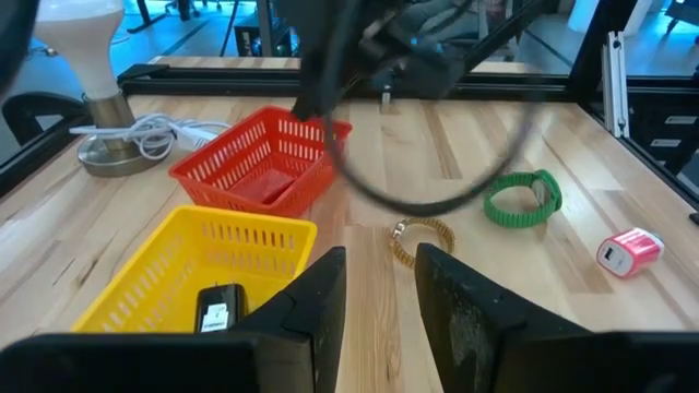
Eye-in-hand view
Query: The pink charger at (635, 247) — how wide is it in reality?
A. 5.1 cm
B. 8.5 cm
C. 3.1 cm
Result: C.
